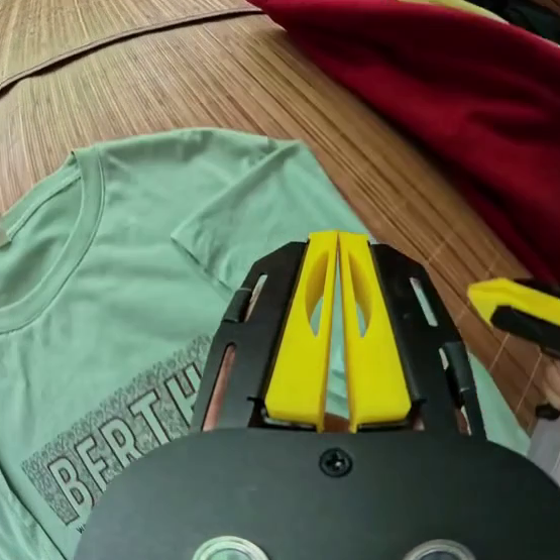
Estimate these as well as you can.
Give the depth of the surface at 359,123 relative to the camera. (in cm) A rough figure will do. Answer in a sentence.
It's 35 cm away.
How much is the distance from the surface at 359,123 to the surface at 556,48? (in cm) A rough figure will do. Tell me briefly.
Looks like 29 cm.
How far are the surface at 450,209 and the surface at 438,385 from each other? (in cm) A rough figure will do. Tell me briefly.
Just about 35 cm.
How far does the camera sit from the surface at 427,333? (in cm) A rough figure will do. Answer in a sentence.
The surface at 427,333 sits about 7 cm away.
